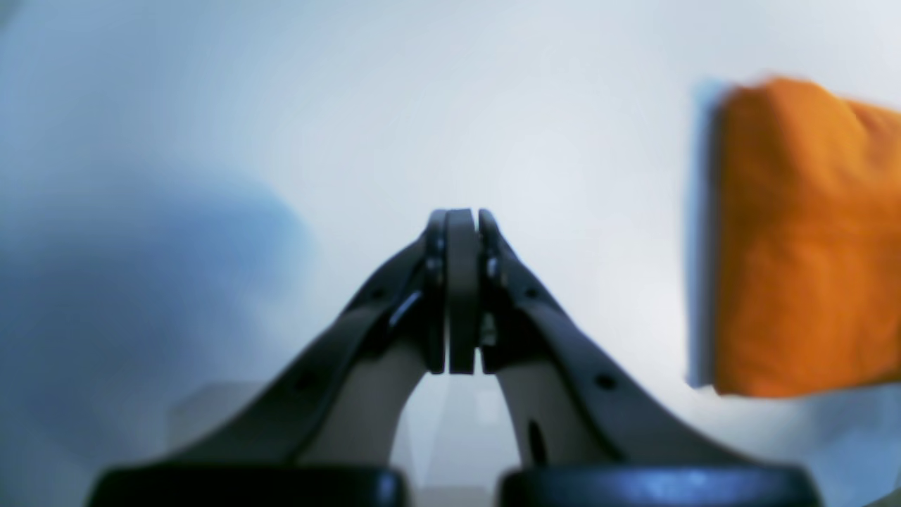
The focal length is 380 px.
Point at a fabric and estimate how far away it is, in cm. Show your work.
Location: (808, 273)
Endpoints: (807, 82), (807, 393)
Apparent size = 393 - 82 = 311 px
True size: about 15.4 cm
Distance from the camera = focal length * true size / apparent size = 380 * 15.4 / 311 = 18.8 cm
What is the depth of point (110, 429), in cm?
16.7
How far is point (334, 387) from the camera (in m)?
0.06
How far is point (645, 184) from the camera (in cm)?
19.4
